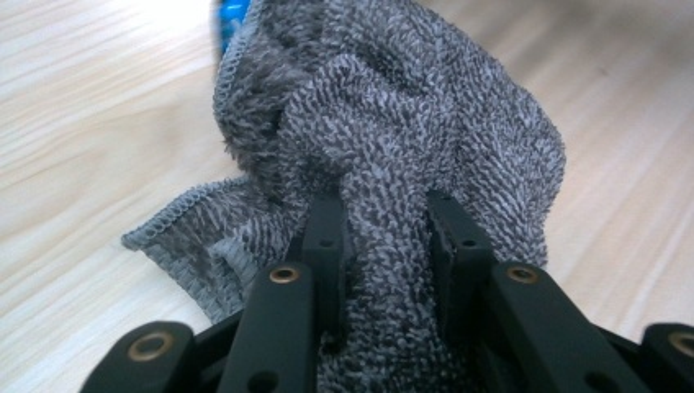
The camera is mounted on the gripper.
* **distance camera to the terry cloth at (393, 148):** 9.2 centimetres
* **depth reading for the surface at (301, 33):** 9.7 centimetres
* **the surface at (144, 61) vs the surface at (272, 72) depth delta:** 5.2 centimetres
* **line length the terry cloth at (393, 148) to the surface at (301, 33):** 4.1 centimetres
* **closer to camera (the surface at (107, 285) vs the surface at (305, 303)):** the surface at (305, 303)
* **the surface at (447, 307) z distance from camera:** 7.4 centimetres
